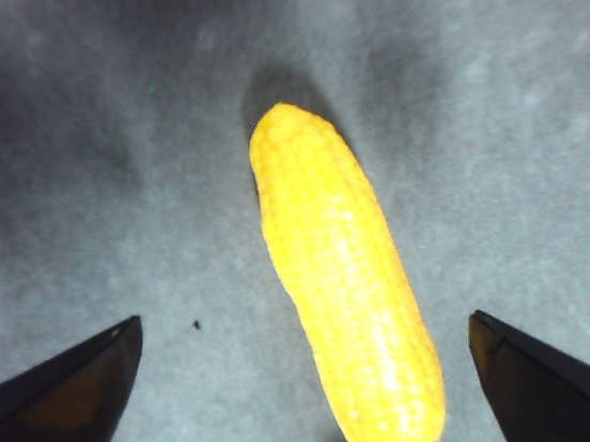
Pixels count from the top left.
Between the point at column 463, row 345 and the point at column 579, row 375, the one lying at greater depth is the point at column 463, row 345.
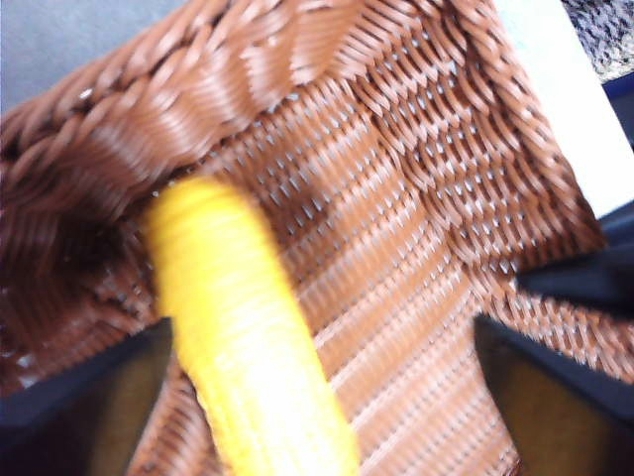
Between the point at column 538, row 354 and the point at column 484, row 198, the one lying at greater depth is the point at column 484, row 198.
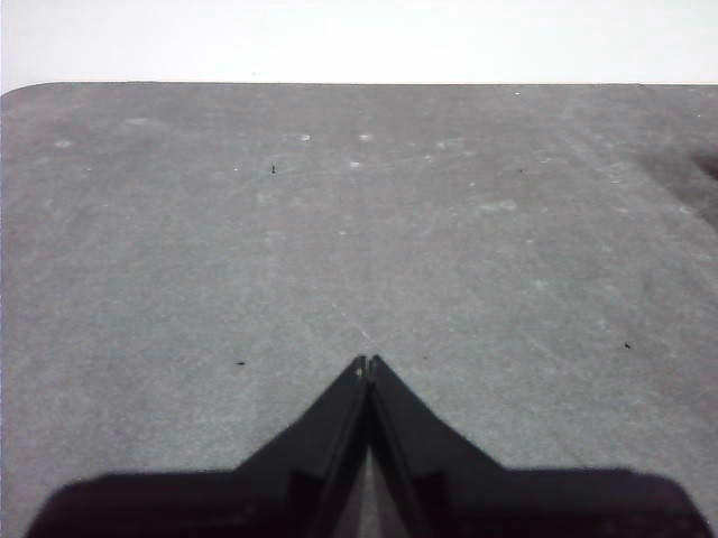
Between the point at column 402, row 318 and the point at column 445, row 222, the one lying at greater depth is the point at column 445, row 222.
